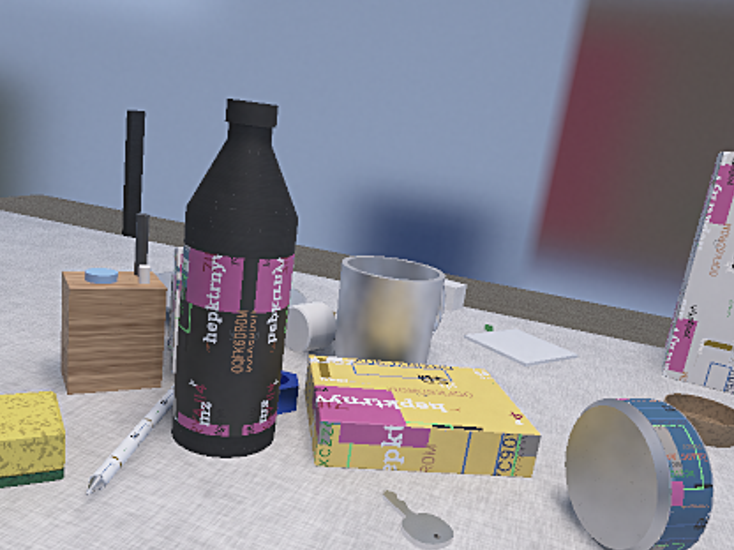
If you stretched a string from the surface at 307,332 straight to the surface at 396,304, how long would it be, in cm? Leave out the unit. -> 10.2
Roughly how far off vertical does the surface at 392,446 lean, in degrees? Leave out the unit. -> 0
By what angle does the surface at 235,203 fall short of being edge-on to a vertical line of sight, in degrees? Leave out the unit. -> 26
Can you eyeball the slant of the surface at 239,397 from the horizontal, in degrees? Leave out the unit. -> 90
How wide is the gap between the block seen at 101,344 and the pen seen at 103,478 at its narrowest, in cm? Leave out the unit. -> 1.2
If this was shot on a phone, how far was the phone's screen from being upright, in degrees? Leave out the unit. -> 13
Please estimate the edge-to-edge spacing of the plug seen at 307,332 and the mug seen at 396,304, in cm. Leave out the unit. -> 1.0
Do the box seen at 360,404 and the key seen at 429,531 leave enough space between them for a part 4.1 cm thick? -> no
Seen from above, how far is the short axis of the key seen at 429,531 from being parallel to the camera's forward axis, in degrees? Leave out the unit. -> 57
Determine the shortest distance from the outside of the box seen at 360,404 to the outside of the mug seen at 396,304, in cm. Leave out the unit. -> 1.6
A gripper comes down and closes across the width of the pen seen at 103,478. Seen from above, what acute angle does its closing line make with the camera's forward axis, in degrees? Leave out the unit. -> 87
